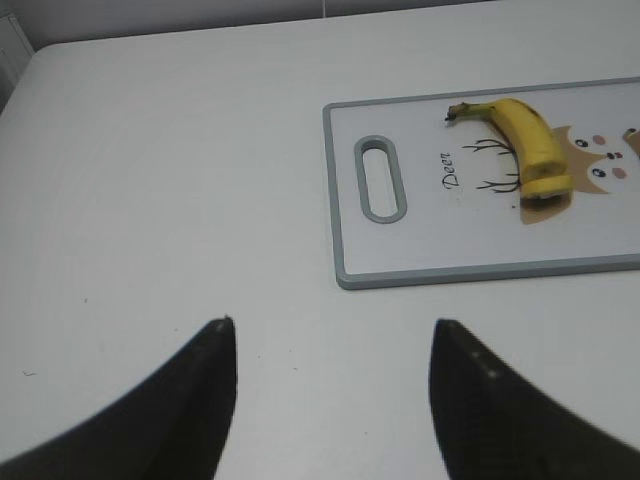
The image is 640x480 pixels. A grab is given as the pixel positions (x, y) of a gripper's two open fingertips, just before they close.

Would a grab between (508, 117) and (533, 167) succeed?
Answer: No

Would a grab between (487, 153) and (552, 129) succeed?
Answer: Yes

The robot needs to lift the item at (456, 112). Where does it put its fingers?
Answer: [[488, 147], [566, 151]]

